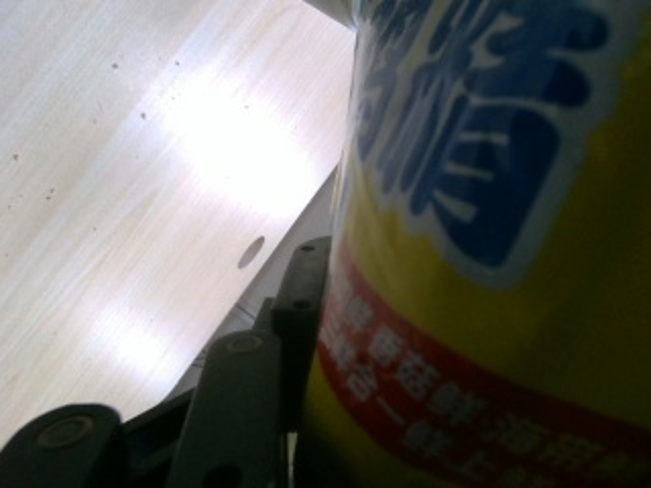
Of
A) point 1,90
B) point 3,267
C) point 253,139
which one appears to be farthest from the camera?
point 253,139

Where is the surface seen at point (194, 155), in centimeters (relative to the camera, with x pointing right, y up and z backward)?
(-8.0, 5.5, -27.9)

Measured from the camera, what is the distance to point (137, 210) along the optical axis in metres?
0.268

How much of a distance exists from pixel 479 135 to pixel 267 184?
34.0 centimetres

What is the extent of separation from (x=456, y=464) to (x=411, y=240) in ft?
0.103

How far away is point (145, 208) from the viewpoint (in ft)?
0.894

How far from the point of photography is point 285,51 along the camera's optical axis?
0.293 m

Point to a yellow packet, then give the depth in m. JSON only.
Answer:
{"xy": [578, 265], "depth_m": 0.047}

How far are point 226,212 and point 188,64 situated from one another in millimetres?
137

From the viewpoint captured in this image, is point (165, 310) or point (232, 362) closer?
point (232, 362)

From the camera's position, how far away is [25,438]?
6.6 cm

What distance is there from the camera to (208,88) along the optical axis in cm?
25.6

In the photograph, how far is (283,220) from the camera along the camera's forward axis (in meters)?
0.460

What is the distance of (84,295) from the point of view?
279 millimetres

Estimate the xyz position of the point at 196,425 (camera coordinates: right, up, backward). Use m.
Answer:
(-0.019, -0.027, -0.066)

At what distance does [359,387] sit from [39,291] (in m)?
0.241

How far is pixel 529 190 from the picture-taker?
0.155 feet

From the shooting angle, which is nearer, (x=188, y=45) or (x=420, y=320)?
(x=420, y=320)
